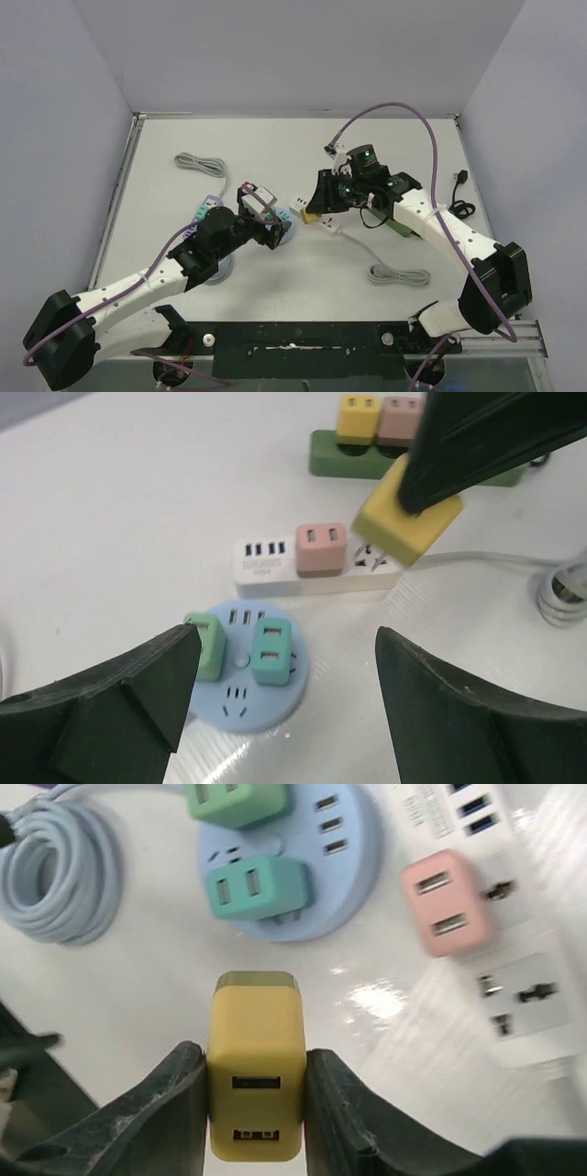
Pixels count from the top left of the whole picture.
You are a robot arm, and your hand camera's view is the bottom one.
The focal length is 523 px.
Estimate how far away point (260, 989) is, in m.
0.15
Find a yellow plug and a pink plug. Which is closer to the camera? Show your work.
Yellow plug: pixel (256, 1071), depth ≈ 12.9 cm
Pink plug: pixel (445, 902), depth ≈ 20.5 cm
Compare the depths: 12.9 < 20.5
Closer to the camera: yellow plug
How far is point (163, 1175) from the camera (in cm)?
7.8
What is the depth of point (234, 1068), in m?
0.13
